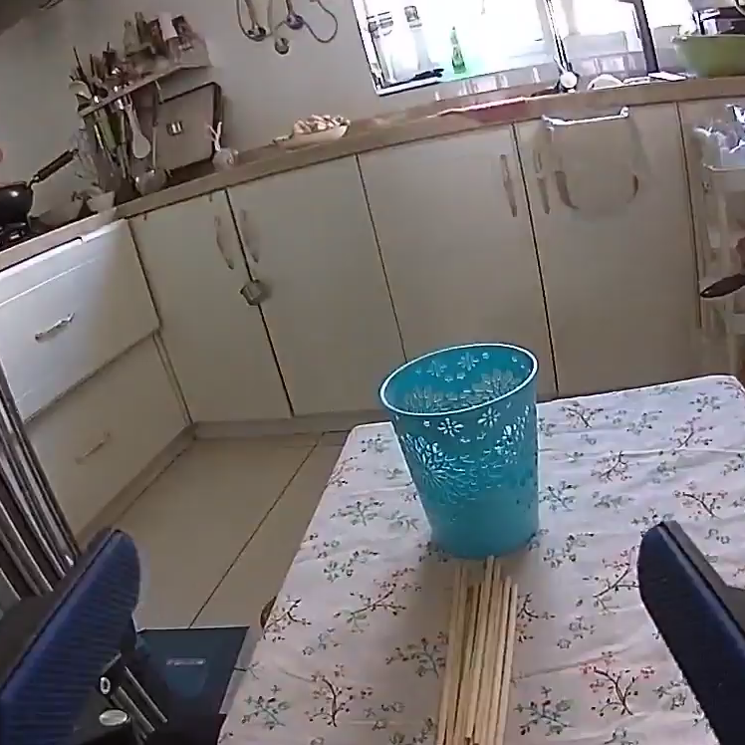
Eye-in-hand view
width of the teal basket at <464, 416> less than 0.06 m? No.
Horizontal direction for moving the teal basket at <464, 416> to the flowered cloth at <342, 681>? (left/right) Left.
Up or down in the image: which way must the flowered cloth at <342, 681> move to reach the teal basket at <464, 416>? Up.
